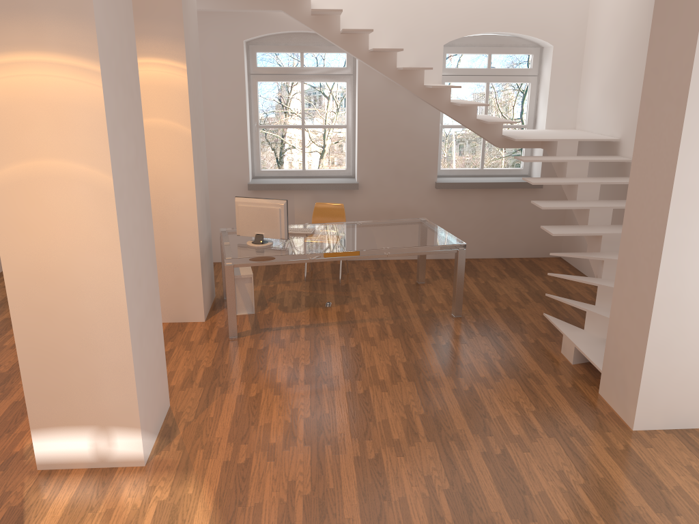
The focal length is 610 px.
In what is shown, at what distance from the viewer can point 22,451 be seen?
12.4 feet

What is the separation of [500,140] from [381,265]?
2057 mm

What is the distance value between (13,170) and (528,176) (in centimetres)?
631

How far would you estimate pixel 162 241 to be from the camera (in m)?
5.52

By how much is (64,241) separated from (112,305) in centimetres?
42

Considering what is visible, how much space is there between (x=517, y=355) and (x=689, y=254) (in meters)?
1.78

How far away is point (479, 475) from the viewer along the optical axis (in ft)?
11.8

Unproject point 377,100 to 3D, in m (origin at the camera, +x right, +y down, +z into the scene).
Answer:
(0.33, -1.90, 7.14)

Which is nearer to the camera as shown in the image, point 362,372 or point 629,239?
point 629,239

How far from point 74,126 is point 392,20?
4747 millimetres

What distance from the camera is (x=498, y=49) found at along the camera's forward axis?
24.2 ft

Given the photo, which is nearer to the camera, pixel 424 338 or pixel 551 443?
pixel 551 443

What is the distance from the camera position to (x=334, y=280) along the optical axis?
22.9 feet

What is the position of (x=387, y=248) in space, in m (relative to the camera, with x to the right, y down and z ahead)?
(0.35, -0.13, 5.53)

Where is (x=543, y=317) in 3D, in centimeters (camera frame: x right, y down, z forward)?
(189, 54, 592)

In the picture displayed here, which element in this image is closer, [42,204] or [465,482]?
[42,204]

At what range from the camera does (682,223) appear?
3.63 meters

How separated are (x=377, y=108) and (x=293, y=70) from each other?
1.12 meters

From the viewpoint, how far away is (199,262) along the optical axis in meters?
5.60

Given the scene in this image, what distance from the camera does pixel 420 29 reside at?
6.94 metres

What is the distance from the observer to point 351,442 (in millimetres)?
3900

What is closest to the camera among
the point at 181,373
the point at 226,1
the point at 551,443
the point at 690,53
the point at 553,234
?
the point at 690,53

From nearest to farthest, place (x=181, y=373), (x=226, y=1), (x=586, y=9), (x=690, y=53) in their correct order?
1. (x=690, y=53)
2. (x=181, y=373)
3. (x=226, y=1)
4. (x=586, y=9)
